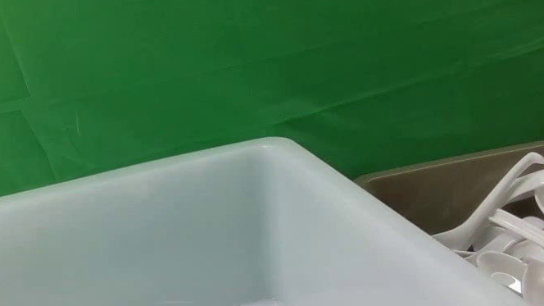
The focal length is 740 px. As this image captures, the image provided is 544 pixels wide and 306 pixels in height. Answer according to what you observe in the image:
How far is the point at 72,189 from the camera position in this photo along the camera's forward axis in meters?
0.569

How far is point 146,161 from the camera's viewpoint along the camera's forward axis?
62.2 centimetres

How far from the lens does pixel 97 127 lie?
0.597 metres

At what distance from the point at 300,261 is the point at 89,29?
0.811ft

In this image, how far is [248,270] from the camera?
2.111 feet

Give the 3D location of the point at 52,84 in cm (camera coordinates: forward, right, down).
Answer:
(57.2, -17.2, -5.4)

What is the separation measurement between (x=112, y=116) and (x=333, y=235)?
20.6 cm

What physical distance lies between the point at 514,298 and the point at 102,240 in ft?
1.071

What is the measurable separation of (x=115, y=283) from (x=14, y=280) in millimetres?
81

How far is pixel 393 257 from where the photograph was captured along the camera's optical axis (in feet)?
1.505

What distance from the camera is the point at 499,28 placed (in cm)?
70.1

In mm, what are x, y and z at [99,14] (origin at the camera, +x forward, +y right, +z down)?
(567, -133, -107)

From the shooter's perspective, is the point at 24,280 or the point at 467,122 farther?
the point at 467,122

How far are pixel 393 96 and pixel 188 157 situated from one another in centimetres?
20.3

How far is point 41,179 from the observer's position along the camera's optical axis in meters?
0.595

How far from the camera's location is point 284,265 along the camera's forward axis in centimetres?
62.9

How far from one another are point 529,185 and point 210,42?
331 millimetres

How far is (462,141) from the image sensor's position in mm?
732

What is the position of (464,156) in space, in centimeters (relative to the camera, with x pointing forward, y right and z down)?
(72.5, 18.2, 0.4)

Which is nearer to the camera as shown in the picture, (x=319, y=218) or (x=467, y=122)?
(x=319, y=218)
